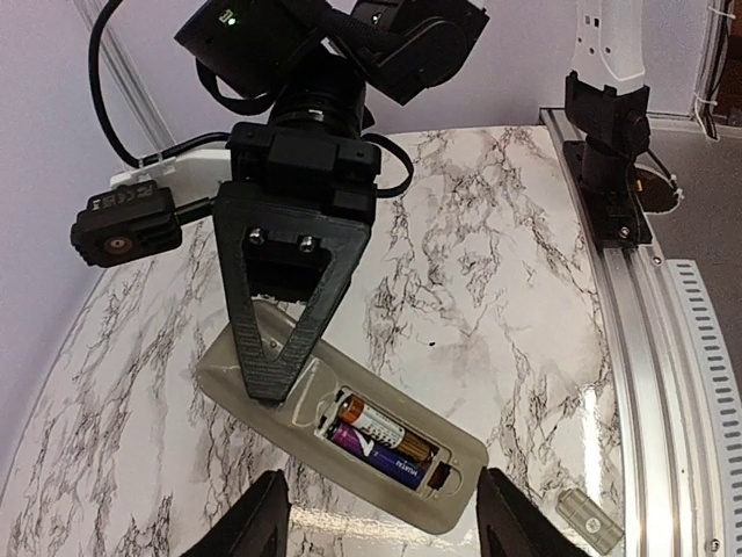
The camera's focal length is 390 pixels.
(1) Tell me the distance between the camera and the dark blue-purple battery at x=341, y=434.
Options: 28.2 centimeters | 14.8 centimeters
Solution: 14.8 centimeters
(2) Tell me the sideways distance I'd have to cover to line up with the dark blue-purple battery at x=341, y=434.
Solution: left by 1.6 centimeters
